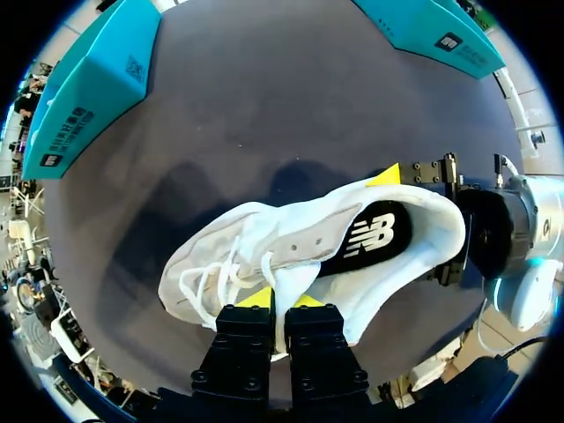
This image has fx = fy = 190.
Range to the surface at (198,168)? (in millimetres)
About 194 millimetres
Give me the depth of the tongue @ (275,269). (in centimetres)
About 11.1 centimetres
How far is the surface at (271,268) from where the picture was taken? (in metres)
About 0.112 metres
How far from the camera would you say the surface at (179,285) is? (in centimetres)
About 12.5 centimetres
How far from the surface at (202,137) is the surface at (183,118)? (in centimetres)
About 4.4 centimetres
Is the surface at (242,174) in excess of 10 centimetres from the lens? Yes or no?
Yes
